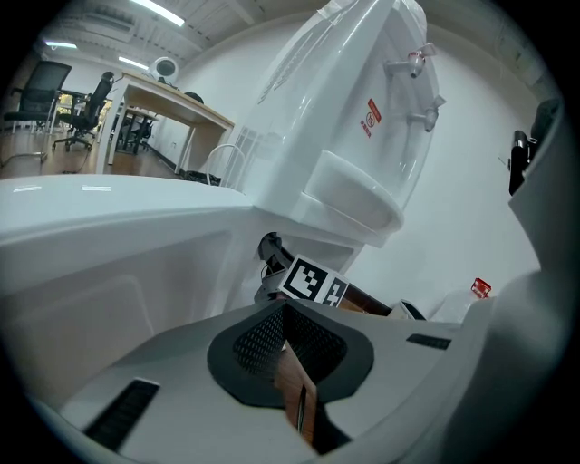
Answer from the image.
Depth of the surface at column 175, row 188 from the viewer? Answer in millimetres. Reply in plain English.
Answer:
Seen from the camera, the surface at column 175, row 188 lies at a depth of 63 millimetres.
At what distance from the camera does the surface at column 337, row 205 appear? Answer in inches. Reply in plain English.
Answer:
The distance between the lens and the surface at column 337, row 205 is 5 inches.
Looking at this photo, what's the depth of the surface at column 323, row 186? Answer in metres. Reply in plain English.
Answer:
The surface at column 323, row 186 has a depth from the camera of 0.10 metres.
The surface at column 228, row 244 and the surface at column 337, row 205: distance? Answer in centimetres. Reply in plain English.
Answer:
Straight-line distance, the surface at column 228, row 244 to the surface at column 337, row 205: 10 centimetres.
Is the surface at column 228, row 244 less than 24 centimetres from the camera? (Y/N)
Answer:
Y
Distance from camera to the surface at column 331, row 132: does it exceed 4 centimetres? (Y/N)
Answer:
Y
